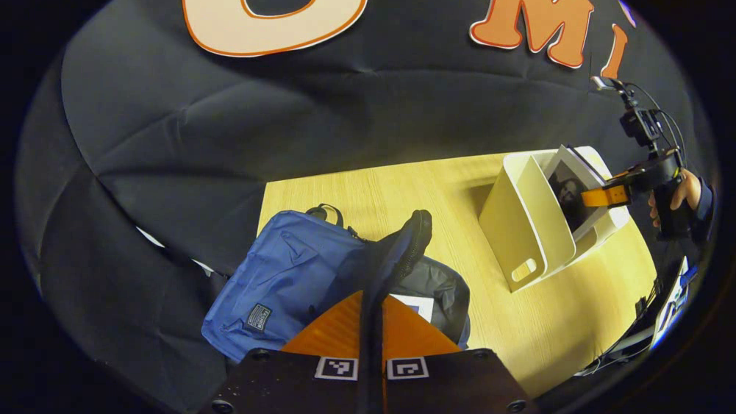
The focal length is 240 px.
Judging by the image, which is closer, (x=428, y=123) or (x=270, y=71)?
(x=270, y=71)

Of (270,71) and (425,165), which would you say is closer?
(270,71)

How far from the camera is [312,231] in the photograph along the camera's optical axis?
0.404 metres

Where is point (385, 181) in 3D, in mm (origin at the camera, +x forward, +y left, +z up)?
(610, -46, 74)

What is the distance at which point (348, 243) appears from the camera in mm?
401

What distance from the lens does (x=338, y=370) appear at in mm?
64

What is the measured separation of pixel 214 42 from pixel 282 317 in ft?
1.617

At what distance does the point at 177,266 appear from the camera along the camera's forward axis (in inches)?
20.29

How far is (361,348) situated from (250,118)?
0.449 m

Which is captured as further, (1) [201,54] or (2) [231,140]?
(2) [231,140]

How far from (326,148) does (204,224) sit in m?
0.438

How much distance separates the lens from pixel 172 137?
1.086ft

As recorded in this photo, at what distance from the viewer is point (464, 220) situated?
0.522 metres

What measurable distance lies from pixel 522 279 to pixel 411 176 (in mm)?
403

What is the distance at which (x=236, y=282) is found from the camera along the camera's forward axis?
1.066ft

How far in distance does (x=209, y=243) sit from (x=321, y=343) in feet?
2.360

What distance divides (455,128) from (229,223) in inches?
27.02

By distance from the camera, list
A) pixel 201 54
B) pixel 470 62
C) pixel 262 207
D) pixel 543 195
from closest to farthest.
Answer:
pixel 201 54
pixel 470 62
pixel 543 195
pixel 262 207

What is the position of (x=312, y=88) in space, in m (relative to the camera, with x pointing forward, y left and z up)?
(0.352, 0.097, 0.232)

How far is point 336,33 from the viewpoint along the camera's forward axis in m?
0.253

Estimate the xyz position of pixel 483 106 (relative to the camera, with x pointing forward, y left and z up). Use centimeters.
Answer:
(43.9, -26.2, 25.4)

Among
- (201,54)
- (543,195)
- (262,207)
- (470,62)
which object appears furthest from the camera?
(262,207)

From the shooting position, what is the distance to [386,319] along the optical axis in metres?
0.107
